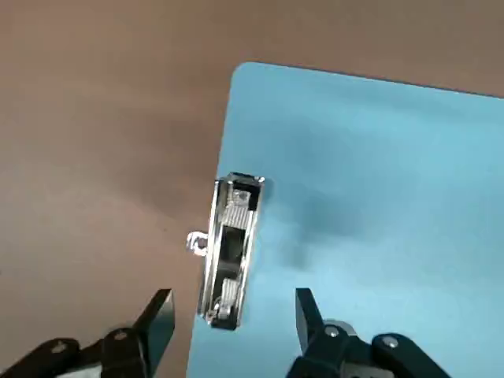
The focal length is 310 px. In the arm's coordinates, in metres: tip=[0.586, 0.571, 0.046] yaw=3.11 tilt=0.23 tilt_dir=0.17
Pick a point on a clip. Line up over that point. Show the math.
Clip: at (229, 250)
Where the gripper would land: (247, 277)
Offset right in the picture ≈ -0.010 m
Offset up in the picture ≈ 0.017 m
Picture right, in the arm's axes = (cos(yaw), sin(yaw)) = (cos(3.11), sin(3.11)) = (-1.000, 0.032)
Picture up, in the arm's axes = (-sin(yaw), cos(yaw)) = (-0.032, -1.000)
Move = offset right × picture right + offset up × picture up = -0.010 × (-1.000, 0.032) + 0.017 × (-0.032, -1.000) = (0.009, -0.017) m
Target = tip + move = (0.586, 0.571) + (0.009, -0.017) = (0.595, 0.554) m
Distance to move = √(0.009² + (-0.017)²) = 0.019 m
Already lined up (within 0.02 m)? 0.019 < 0.02, so yes
